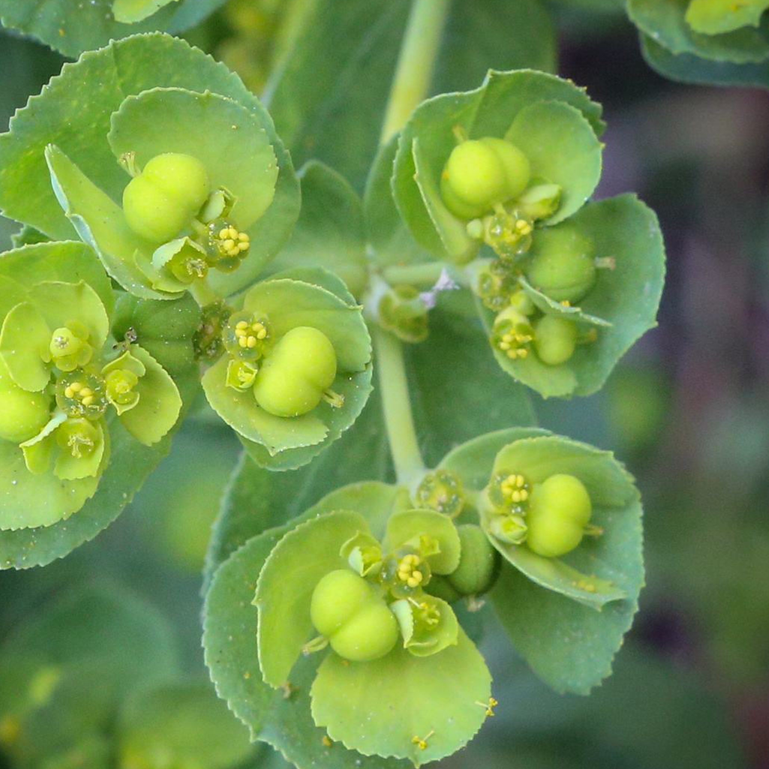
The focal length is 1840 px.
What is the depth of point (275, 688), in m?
0.066
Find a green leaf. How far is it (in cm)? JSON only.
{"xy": [94, 128], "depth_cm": 6.5}
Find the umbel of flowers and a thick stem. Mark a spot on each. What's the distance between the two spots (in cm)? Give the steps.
Umbel of flowers: at (424, 590), depth ≈ 6.6 cm
Thick stem: at (398, 409), depth ≈ 6.9 cm
Difference in the image plane ≈ 0.7 cm
Depth difference = 6.9 - 6.6 = 0.3 cm
Total distance = √(difference in the image plane² + depth difference²) = √(0.7² + 0.3²) = 0.8 cm
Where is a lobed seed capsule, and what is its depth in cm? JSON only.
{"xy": [295, 372], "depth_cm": 6.3}
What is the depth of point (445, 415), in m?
0.075
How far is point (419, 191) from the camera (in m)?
0.068
